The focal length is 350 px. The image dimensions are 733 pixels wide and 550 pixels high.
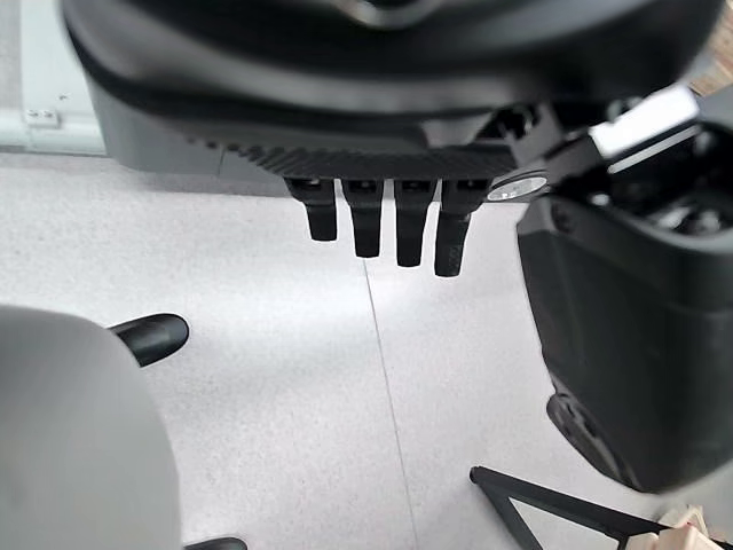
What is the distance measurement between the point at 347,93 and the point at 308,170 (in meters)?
0.03

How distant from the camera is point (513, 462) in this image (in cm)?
80.8

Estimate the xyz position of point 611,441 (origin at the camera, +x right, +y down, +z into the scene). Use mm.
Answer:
(57, 38, 87)

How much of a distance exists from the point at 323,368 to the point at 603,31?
62.2cm

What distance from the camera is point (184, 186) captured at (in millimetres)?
561

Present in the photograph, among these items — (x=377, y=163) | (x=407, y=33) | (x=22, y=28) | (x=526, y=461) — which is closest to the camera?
(x=407, y=33)

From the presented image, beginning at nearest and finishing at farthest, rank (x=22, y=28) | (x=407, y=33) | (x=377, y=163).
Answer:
1. (x=407, y=33)
2. (x=377, y=163)
3. (x=22, y=28)

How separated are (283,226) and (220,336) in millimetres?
219

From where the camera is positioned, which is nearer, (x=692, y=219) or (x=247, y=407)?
(x=692, y=219)

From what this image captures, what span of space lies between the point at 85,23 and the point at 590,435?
0.13m

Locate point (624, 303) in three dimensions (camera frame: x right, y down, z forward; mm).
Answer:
(47, 3, 67)

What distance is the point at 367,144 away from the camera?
63mm

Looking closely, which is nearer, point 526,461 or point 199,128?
point 199,128

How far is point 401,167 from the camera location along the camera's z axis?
7.9 cm

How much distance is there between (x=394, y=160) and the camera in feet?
0.24

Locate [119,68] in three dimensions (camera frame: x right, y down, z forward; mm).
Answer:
(-38, -32, 50)

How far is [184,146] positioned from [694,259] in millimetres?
455

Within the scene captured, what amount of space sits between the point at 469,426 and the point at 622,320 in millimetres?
767

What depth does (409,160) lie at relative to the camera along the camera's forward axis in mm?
75

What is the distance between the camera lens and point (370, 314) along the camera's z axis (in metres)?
0.69

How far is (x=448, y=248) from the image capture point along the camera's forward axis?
0.16 meters

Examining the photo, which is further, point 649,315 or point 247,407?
point 247,407

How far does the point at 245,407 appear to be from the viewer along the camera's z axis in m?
0.55
